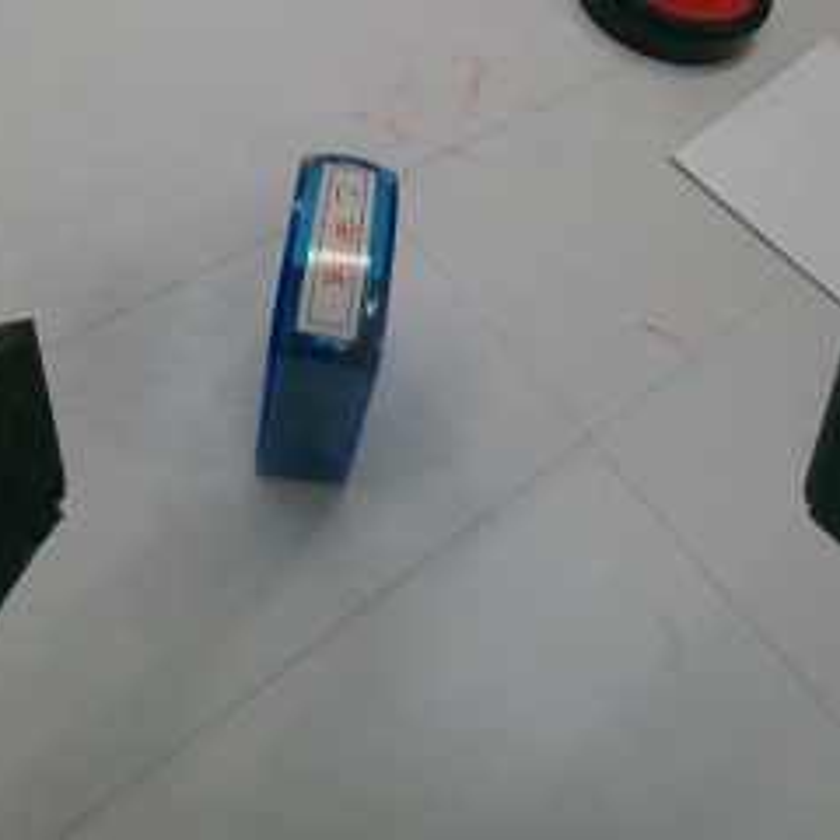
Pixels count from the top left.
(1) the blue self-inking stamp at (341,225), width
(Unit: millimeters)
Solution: 18 millimeters
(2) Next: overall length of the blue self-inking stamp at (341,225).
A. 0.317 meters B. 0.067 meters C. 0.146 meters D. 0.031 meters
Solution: B.
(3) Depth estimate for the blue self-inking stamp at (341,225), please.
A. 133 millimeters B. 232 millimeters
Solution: A.
